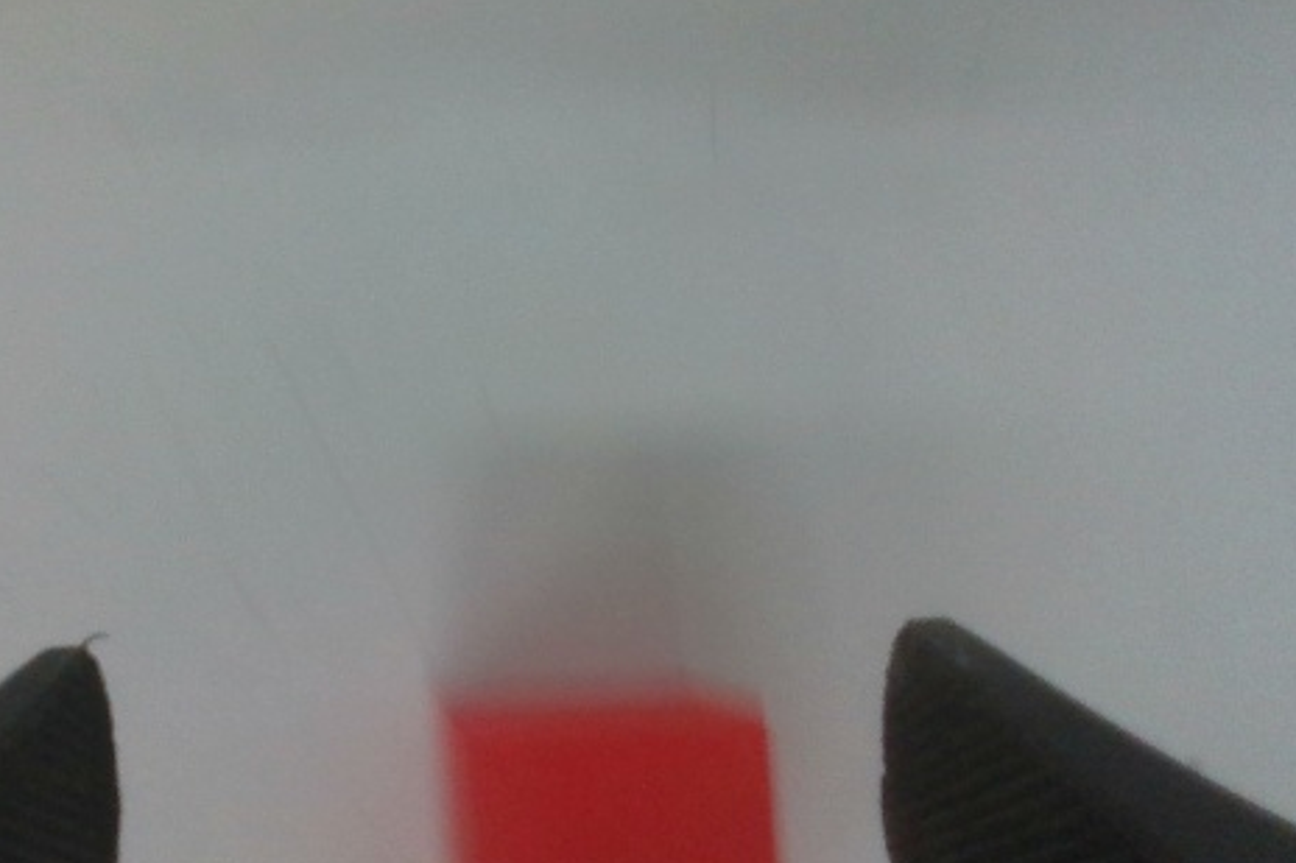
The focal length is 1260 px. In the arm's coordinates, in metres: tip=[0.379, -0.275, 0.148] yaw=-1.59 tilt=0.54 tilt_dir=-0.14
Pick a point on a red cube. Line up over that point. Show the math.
Red cube: at (610, 791)
Spot straight below the gripper: (452, 652)
Gap right in the image ≈ 0.023 m
Gap up in the image ≈ -0.022 m
Image right, in the arm's axes = (cos(yaw), sin(yaw)) = (cos(-1.59), sin(-1.59)) = (-0.019, -1.000)
Image up, in the arm's axes = (-sin(yaw), cos(yaw)) = (1.000, -0.019)
Move = gap right × image right + gap up × image up = 0.023 × (-0.019, -1.000) + (-0.022) × (1.000, -0.019) = (-0.022, -0.023) m
New position = tip + move = (0.379, -0.275) + (-0.022, -0.023) = (0.357, -0.298) m
Distance to move = √((-0.022)² + (-0.023)²) = 0.032 m
Lined up to begin with (within 0.02 m)? 0.032 ≥ 0.02, so no
